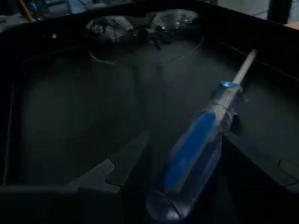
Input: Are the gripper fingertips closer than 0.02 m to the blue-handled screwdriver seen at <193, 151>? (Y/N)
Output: Y.
